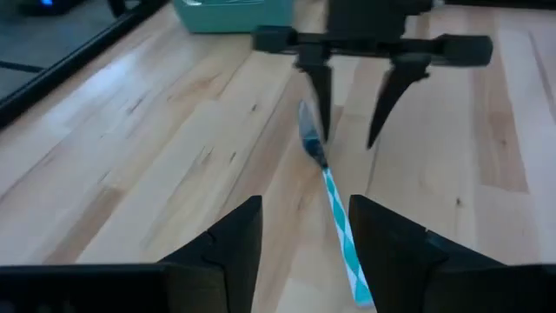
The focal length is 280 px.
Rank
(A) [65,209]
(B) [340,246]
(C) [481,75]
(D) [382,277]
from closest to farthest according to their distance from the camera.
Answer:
(D) [382,277] → (B) [340,246] → (A) [65,209] → (C) [481,75]

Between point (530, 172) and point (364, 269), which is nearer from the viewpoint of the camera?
point (364, 269)

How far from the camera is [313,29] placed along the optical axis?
44.4 centimetres

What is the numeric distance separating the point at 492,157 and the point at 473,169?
2.6 cm

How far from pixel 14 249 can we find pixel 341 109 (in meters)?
0.35

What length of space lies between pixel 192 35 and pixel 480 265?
506 millimetres

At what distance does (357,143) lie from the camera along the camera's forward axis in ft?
0.96

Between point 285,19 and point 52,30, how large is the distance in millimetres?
3020

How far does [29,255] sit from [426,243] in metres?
0.32

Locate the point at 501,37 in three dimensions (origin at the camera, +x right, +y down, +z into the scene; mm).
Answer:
(308, -169, 389)

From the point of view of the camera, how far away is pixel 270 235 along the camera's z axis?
237 mm

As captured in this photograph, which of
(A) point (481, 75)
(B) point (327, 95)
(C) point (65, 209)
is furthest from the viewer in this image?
(A) point (481, 75)

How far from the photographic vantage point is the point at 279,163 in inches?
11.17

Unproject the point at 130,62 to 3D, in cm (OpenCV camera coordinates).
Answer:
(-23.1, -14.9, 43.0)

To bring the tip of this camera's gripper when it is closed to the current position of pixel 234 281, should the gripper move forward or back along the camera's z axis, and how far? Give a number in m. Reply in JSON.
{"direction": "back", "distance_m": 0.045}

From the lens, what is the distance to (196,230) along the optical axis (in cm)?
24.5

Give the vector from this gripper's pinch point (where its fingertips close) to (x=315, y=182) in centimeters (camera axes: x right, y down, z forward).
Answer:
(2.3, 0.3, 15.7)

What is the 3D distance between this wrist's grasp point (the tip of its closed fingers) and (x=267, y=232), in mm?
138

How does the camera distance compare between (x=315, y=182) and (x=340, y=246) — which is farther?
(x=315, y=182)

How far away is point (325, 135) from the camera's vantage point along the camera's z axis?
26.4 centimetres

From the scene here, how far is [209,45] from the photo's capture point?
0.44m

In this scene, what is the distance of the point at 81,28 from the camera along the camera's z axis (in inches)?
96.62

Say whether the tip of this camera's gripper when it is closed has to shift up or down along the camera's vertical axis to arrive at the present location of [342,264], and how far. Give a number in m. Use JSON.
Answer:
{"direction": "down", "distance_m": 0.062}

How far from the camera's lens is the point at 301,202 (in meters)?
0.25

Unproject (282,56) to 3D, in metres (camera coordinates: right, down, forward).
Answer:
(0.003, -0.147, 0.404)

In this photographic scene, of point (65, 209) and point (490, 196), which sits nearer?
point (490, 196)

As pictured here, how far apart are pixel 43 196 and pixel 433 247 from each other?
35.2 centimetres
